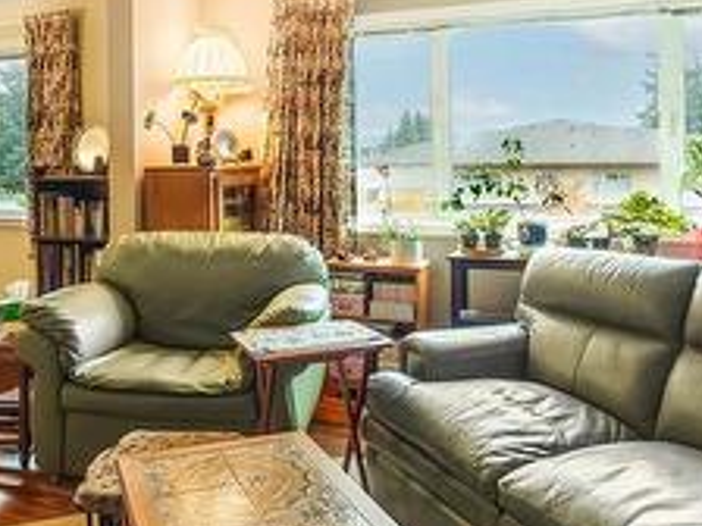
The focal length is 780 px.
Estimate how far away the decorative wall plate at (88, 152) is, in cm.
461.7
